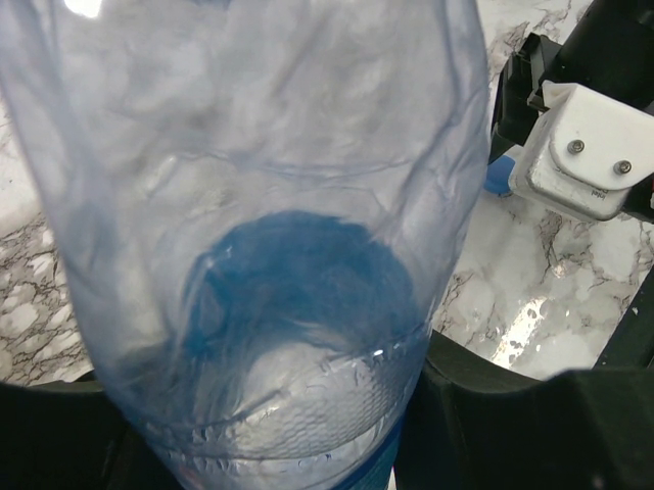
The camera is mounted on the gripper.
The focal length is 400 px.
Camera-to-spot at pixel (74, 366) range (inches)? 11.7 inches
Could you figure out which of the spot at pixel (49, 259) and the spot at pixel (569, 99) is farther away? the spot at pixel (49, 259)
does the spot at pixel (580, 363) sit further than 20 inches away from the lens
Write 1 for yes and 0 for no. 0
What is the distance between the camera and the spot at pixel (601, 278) (inches)? 12.2 inches
